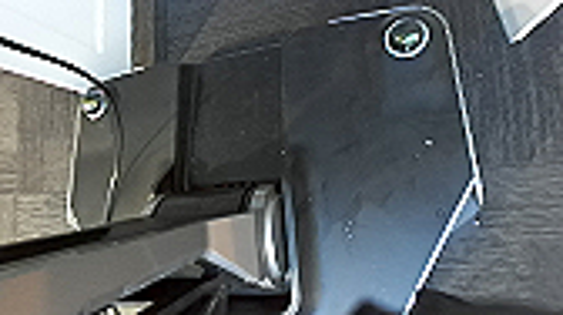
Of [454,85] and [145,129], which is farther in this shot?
[145,129]

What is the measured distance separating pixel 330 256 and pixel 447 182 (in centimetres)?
17.5

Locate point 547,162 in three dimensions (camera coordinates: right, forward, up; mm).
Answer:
(543, 574, -5)

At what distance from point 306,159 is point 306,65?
0.146 metres

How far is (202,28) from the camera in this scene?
0.807m

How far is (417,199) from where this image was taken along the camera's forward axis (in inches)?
14.52

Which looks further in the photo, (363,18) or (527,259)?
(527,259)

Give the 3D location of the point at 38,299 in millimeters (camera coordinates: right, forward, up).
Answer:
(-103, 128, -62)

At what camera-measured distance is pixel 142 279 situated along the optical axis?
184mm

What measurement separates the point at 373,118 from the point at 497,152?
383mm

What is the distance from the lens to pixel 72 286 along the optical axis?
5.60 inches

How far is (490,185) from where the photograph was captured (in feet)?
1.967

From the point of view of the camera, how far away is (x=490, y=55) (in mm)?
608

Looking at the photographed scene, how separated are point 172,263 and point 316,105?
0.988 feet

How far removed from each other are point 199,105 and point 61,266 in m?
0.427

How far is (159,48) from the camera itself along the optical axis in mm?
843

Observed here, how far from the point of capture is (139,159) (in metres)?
0.511

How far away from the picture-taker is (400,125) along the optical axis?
0.390m

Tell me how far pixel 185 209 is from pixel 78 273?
0.736ft

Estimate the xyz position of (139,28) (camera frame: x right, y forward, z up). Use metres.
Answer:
(-0.398, 0.865, 0.391)

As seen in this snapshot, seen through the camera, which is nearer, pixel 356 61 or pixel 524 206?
pixel 356 61
